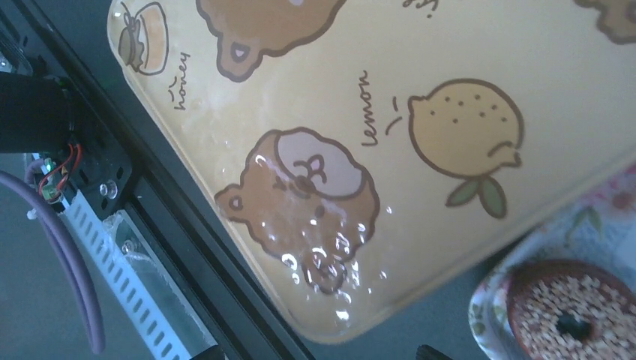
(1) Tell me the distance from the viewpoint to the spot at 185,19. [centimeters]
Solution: roughly 13.7cm
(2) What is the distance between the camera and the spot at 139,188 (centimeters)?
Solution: roughly 25.8cm
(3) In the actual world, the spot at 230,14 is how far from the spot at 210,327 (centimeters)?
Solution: roughly 20.7cm
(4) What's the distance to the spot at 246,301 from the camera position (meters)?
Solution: roughly 0.218m
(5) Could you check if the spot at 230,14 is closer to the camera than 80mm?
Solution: no
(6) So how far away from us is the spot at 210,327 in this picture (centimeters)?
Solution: roughly 23.4cm
